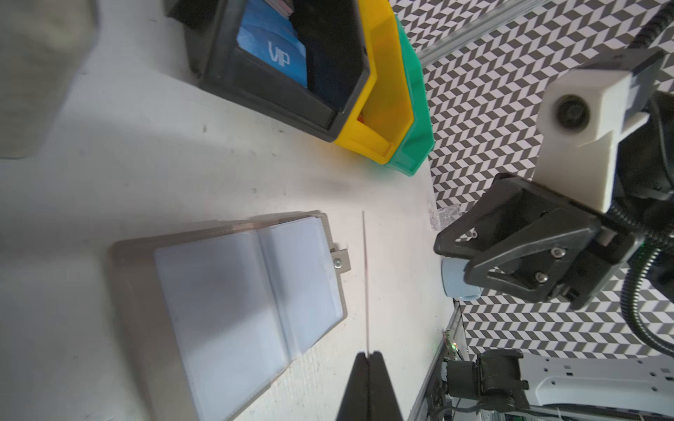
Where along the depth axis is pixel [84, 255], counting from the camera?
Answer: 0.099 m
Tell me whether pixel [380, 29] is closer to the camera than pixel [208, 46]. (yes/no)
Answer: No
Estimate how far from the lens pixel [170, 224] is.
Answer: 0.127 m
